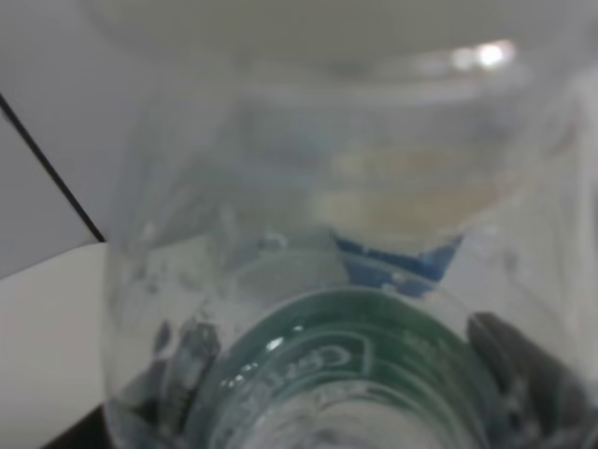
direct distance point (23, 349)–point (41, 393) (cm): 2.8
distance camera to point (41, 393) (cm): 26.6
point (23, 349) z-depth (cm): 28.1
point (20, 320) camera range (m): 0.293
